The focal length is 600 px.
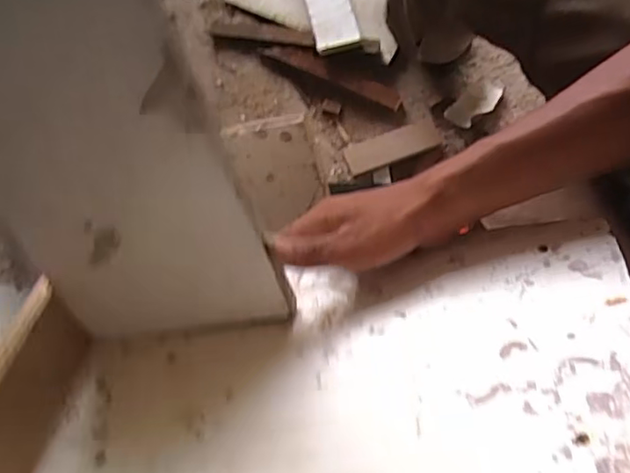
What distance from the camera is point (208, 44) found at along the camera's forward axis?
108.8cm

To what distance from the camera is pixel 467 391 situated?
0.347 metres

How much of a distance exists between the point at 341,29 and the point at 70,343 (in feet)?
2.432

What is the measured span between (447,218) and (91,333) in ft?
0.850

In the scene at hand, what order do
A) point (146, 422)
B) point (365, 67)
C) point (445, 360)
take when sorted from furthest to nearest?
point (365, 67), point (146, 422), point (445, 360)

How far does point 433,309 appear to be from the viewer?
40.0 cm

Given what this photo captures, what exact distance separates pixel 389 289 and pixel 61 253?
0.214 m

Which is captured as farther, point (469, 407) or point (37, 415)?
point (37, 415)

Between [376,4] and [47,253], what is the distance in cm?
77.5

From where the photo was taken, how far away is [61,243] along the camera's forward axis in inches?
16.13

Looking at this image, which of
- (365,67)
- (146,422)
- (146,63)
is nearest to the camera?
(146,63)

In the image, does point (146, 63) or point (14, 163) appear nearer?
point (146, 63)

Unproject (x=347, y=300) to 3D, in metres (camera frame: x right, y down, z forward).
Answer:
(0.026, 0.044, 0.426)

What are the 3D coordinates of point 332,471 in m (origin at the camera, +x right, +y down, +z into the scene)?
(0.012, 0.125, 0.331)

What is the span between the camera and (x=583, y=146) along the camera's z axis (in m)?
0.386

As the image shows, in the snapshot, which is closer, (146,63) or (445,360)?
(146,63)

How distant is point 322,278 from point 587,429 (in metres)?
0.207

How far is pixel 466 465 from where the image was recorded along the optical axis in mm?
315

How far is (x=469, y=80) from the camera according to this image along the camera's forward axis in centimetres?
101.0

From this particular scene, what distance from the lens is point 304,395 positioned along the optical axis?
1.233 ft

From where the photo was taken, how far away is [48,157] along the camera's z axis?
15.09 inches

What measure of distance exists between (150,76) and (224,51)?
2.613 ft

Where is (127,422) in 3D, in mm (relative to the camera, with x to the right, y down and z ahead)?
(-113, 116, 407)
